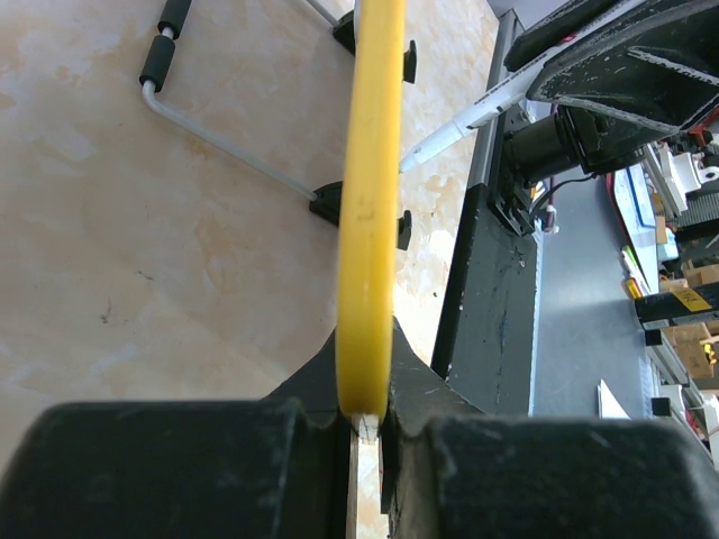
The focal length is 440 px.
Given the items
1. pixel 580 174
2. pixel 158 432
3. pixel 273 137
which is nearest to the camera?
pixel 158 432

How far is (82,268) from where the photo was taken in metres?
0.169

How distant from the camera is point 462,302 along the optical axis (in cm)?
36.0

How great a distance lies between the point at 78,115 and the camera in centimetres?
18.1

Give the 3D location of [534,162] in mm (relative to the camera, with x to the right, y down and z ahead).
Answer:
(184, -117, 475)

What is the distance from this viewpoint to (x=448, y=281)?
0.371 meters

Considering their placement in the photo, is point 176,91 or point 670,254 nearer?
point 176,91

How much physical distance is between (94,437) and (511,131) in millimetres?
540

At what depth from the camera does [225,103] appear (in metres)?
0.237

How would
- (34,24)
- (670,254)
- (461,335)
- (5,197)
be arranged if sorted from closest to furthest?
(5,197), (34,24), (461,335), (670,254)

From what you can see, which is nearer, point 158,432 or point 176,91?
point 158,432

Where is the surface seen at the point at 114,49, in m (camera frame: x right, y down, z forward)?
(-0.115, -0.101, 0.199)

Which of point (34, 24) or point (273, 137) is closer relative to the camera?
point (34, 24)

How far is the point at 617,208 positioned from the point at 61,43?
2.747 feet

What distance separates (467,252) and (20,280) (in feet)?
1.046

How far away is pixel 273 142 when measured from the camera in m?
0.255

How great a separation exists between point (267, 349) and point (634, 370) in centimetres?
65.4

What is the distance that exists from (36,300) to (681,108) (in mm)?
261

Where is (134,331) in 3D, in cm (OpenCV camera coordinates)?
(-9.4, 2.5, 17.7)

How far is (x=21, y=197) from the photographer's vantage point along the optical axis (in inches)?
6.31

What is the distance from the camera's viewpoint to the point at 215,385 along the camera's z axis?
19.7 cm

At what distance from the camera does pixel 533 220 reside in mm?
492

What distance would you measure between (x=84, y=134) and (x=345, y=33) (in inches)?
8.02
